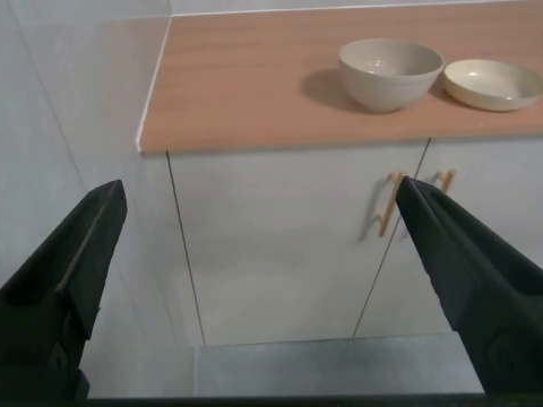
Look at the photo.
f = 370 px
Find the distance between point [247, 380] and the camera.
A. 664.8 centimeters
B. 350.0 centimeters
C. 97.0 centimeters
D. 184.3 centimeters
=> C. 97.0 centimeters
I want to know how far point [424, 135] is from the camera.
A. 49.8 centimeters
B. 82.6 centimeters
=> A. 49.8 centimeters
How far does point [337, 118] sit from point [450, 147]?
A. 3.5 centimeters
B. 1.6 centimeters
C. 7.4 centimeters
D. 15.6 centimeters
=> D. 15.6 centimeters
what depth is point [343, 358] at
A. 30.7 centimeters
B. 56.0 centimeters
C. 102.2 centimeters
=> C. 102.2 centimeters
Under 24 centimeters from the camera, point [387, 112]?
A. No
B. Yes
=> A. No
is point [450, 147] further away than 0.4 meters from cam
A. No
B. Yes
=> B. Yes
